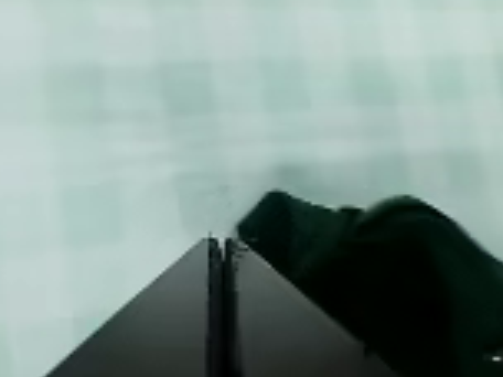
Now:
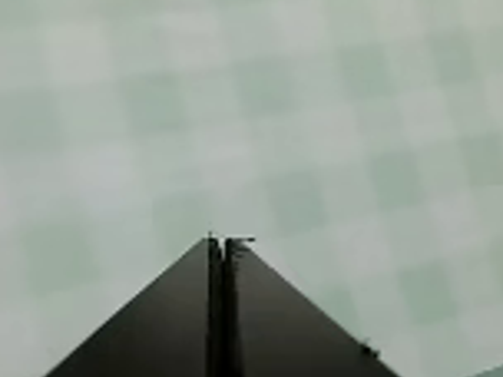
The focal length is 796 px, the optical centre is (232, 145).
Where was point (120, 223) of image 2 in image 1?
[23, 202]
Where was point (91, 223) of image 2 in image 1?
out of view
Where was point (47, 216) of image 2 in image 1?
out of view
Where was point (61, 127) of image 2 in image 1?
out of view
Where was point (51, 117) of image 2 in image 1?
out of view
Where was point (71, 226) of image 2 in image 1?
out of view
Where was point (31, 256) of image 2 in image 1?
out of view
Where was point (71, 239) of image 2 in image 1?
out of view
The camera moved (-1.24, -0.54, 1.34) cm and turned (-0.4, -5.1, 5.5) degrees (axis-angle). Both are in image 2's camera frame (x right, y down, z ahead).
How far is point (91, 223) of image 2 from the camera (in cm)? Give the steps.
Match in image 1: out of view, so can't triangulate
Depth ≈ 45.2 cm
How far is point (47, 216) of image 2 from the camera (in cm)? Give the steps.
Match in image 1: out of view, so can't triangulate
Depth ≈ 44.4 cm
